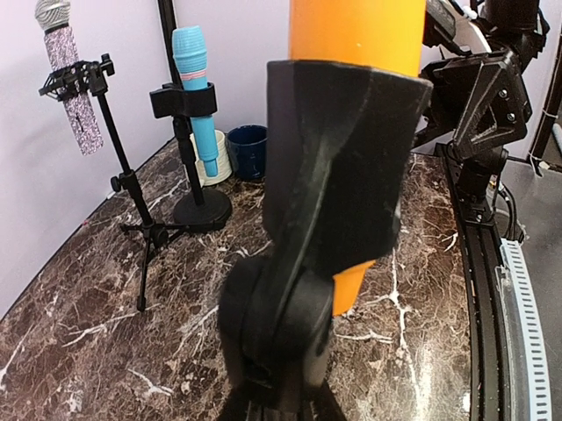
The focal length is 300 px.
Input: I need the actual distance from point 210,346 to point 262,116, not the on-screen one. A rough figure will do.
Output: 65 cm
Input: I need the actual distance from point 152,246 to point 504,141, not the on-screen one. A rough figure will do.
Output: 49 cm
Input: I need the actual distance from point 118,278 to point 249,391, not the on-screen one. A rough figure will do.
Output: 45 cm
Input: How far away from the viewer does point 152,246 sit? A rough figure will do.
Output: 47 cm
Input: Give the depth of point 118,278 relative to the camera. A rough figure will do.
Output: 43 cm
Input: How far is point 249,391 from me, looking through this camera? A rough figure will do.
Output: 6 cm
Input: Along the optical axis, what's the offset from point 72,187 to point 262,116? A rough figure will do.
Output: 29 cm
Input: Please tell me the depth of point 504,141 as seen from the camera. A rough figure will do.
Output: 18 cm
